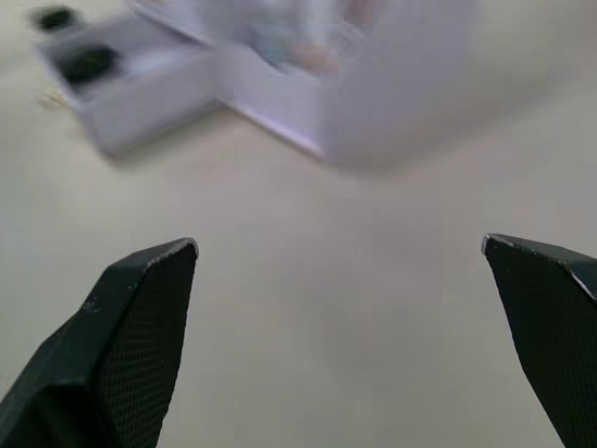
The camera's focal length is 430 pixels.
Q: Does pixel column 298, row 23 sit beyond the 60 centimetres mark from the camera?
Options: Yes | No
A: No
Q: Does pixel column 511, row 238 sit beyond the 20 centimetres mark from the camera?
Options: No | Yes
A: No
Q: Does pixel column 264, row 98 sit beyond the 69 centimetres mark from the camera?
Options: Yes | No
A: No
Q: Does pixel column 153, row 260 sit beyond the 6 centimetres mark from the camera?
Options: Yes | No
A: Yes
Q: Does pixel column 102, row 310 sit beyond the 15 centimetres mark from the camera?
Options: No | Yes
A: No
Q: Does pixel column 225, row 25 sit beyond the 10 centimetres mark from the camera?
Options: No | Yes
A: Yes
